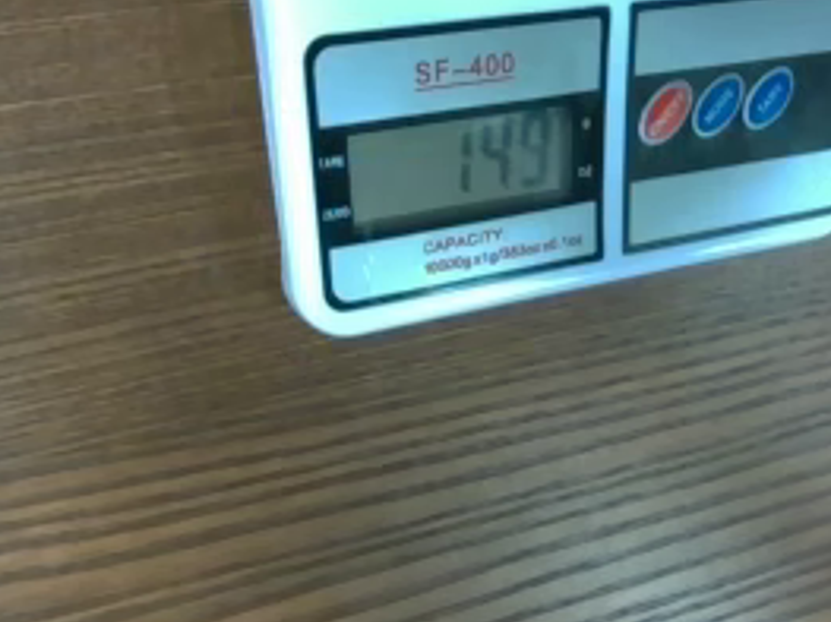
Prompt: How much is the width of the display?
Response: approx. 1.8 centimeters

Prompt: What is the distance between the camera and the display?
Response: approx. 21.6 centimeters

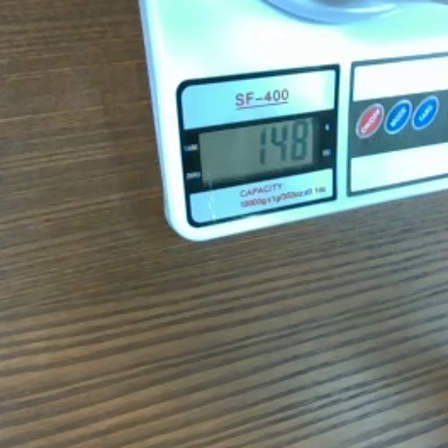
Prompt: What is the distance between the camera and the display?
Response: approx. 21.2 centimeters

